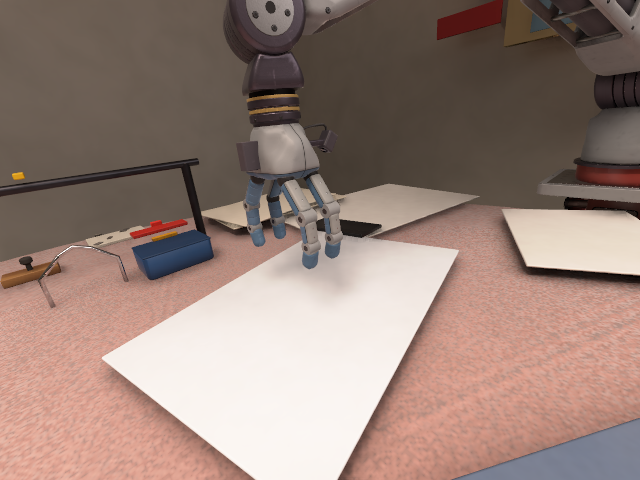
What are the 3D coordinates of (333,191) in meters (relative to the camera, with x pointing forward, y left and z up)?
(2.645, -0.119, 0.426)

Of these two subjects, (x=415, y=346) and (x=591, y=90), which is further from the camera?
(x=591, y=90)

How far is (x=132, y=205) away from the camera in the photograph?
227.1 cm

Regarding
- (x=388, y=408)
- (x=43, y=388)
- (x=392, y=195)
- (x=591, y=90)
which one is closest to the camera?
(x=388, y=408)

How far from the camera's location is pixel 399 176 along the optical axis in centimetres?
210.5

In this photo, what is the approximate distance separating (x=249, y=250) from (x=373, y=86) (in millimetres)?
1813

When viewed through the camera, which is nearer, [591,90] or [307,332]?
[307,332]

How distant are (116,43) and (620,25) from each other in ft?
8.49

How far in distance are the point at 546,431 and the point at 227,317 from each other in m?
0.35

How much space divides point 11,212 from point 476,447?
2.60 m

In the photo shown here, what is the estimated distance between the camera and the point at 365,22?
1939mm

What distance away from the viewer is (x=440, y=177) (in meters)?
1.89

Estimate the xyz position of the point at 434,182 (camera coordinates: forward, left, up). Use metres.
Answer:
(1.928, -0.733, 0.368)

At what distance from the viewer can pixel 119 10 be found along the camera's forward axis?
6.525 ft

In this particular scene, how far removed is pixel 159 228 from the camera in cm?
63.8

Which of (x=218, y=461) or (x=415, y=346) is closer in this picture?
(x=218, y=461)

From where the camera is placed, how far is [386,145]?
2106mm

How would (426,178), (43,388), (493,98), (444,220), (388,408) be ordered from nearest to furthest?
(388,408)
(43,388)
(444,220)
(493,98)
(426,178)

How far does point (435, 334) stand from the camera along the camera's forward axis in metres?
0.36

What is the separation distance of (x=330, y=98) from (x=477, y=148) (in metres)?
1.20

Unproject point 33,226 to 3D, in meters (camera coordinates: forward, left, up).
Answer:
(1.926, 1.832, 0.086)

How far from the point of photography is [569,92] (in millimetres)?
1333

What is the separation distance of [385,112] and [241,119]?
1.34 m
